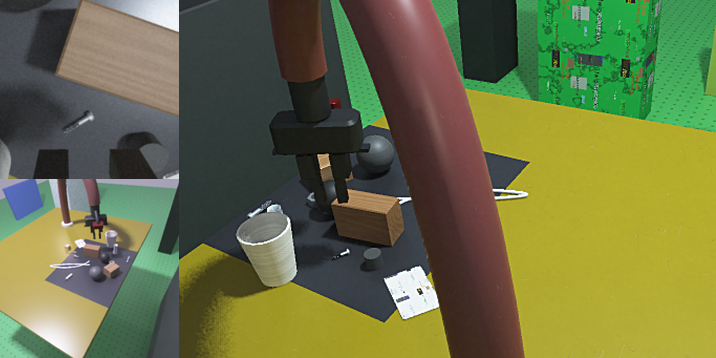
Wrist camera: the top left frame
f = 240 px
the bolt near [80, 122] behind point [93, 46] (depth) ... 6.8 cm
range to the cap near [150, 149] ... 18.6 cm
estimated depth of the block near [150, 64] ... 13.0 cm
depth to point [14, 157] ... 20.4 cm
